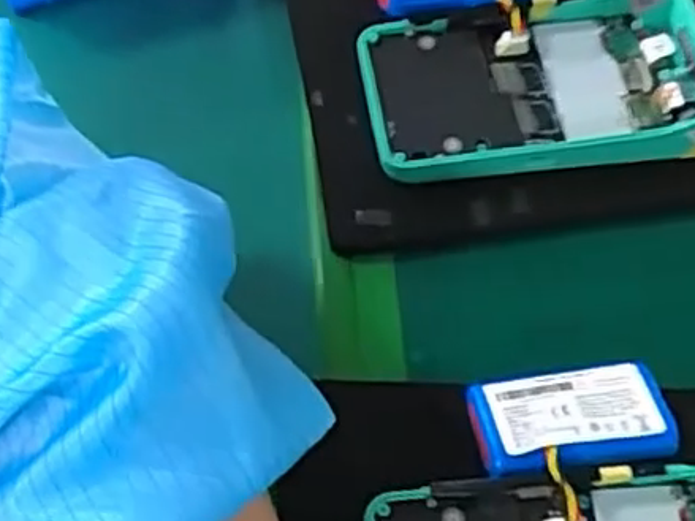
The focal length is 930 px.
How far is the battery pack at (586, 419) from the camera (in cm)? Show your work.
Endpoints: (473, 432), (669, 408)
Actual span ~ 7.1 cm
Span in the image = sqrt((669 - 473)**2 + (432 - 408)**2) = 197 px
Depth = focal length * actual span / span in the image = 930 * 7.1 / 197 = 33.5 cm
